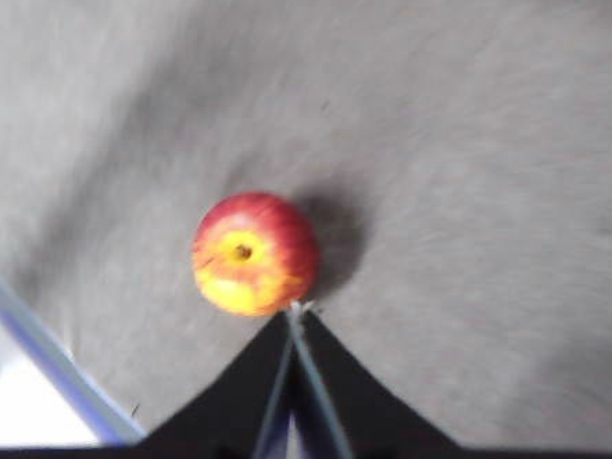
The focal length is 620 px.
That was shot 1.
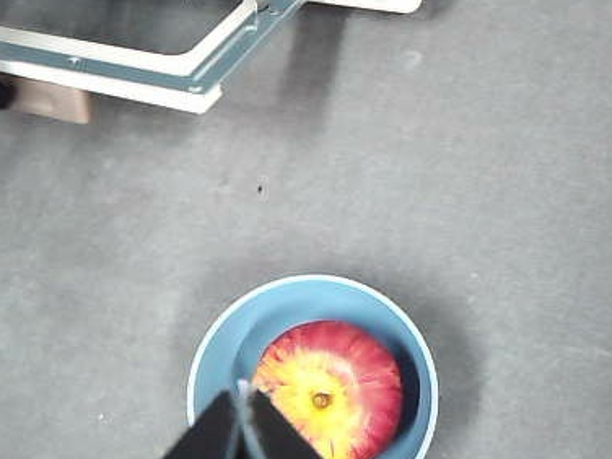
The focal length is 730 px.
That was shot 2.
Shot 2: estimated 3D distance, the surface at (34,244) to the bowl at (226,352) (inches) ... 7
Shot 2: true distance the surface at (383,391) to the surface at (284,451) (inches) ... 10
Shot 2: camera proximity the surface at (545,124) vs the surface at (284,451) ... surface at (284,451)
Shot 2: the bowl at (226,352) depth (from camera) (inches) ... 15
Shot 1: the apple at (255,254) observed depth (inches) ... 14
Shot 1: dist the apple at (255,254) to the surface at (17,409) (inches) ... 10
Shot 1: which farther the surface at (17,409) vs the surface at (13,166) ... surface at (13,166)
